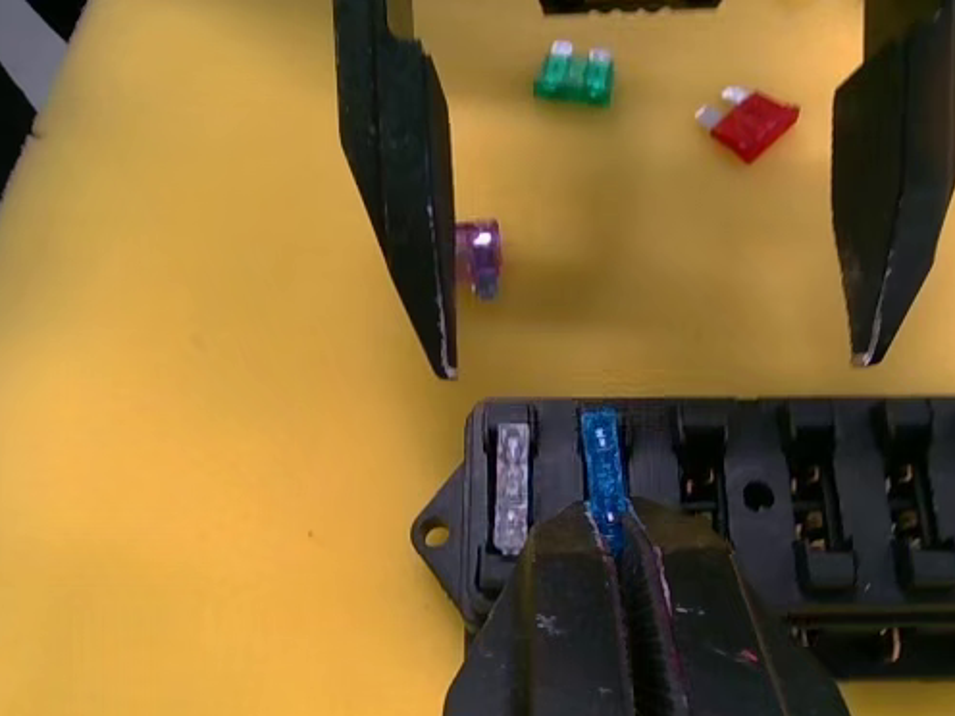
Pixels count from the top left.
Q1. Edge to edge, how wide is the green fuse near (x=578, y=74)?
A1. 17 mm.

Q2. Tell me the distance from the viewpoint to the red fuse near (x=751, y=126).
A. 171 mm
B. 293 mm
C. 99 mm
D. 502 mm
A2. A

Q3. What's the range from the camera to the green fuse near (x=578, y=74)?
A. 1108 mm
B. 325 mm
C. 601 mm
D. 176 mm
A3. D

